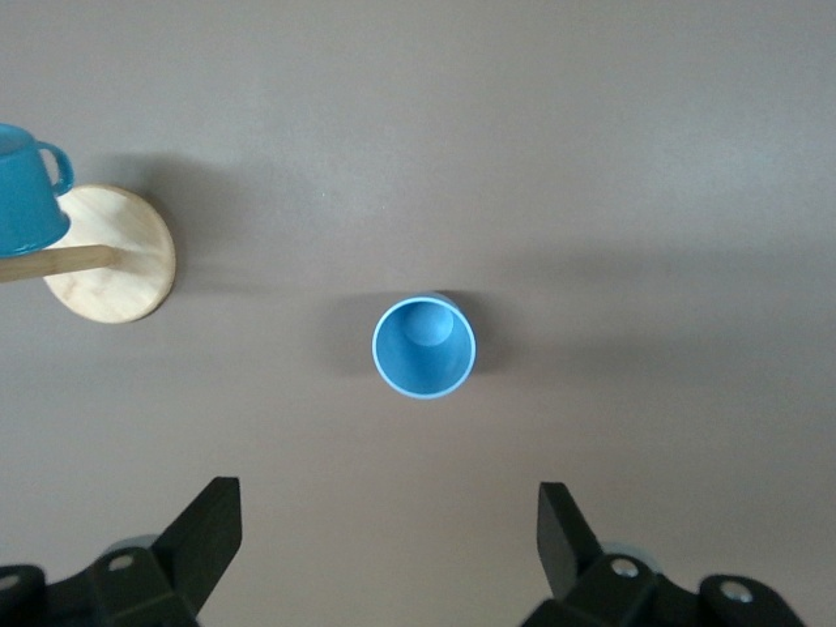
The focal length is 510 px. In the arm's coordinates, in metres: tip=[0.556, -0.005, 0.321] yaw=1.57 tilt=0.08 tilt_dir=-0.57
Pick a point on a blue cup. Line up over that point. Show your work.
Blue cup: pixel (33, 221)
Going straight down, the gripper lands at: (426, 331)
Gap right in the picture ≈ -0.268 m
Gap up in the picture ≈ 0.105 m
Picture right, in the arm's axes = (cos(yaw), sin(yaw)) = (cos(1.57), sin(1.57)) = (0.001, 1.000)
Picture up, in the arm's axes = (-sin(yaw), cos(yaw)) = (-1.000, 0.001)
Move = gap right × picture right + gap up × picture up = -0.268 × (0.001, 1.000) + 0.105 × (-1.000, 0.001) = (-0.105, -0.268) m
Target = tip + move = (0.556, -0.005) + (-0.105, -0.268) = (0.451, -0.273) m
Length of the move = √((-0.105)² + (-0.268)²) = 0.288 m
Lined up before moving (within 0.02 m)? 0.288 ≥ 0.02, so no
